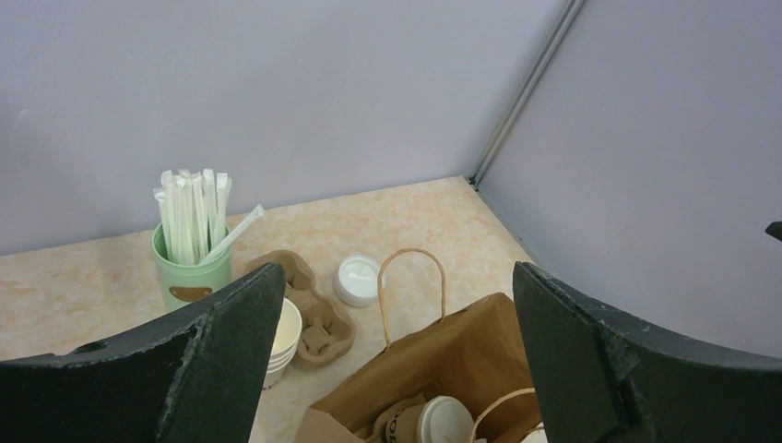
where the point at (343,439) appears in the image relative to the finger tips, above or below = below
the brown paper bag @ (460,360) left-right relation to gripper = right
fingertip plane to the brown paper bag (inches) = 5.1
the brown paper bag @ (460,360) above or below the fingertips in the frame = below
